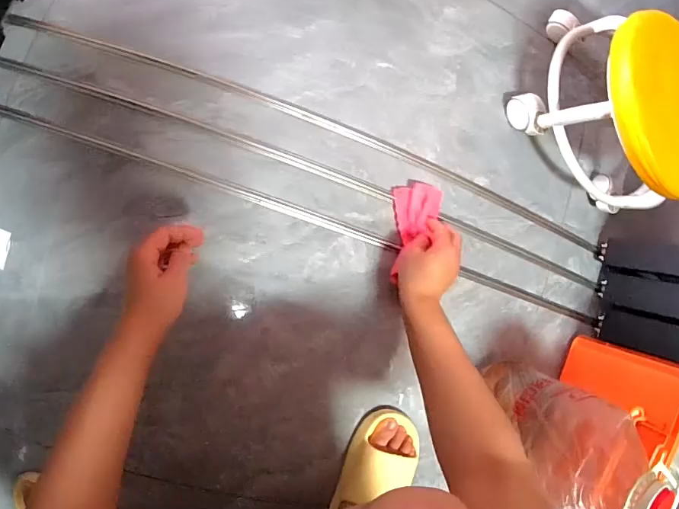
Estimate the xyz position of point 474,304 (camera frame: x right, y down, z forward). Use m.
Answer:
(0.194, 0.072, 0.655)

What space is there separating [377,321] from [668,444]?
1.460 ft

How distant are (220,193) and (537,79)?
50.8 cm

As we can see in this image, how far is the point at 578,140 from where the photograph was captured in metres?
0.691

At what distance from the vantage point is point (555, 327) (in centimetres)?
70.4

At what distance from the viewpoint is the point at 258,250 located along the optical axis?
0.556 meters

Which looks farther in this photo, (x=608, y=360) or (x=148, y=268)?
(x=608, y=360)

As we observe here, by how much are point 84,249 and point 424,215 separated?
0.419 m

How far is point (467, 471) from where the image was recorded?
384 mm

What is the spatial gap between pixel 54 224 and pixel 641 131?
69.8 centimetres

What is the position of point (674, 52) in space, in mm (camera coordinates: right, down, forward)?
(432, -258, 447)

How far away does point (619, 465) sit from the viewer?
42.1cm

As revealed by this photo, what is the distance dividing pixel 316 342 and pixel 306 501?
0.236 m

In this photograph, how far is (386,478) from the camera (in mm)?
588

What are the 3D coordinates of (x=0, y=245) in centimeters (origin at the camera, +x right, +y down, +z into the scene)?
(-40.3, -1.1, 45.4)

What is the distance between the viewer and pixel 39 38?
1.449 feet

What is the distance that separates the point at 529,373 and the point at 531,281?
0.153 meters

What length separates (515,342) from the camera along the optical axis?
26.90 inches

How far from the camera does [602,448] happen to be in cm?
42.8
